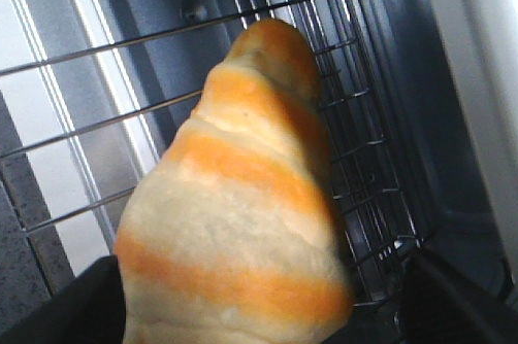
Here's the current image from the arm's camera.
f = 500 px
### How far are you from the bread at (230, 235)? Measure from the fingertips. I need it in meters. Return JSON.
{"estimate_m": 0.030}

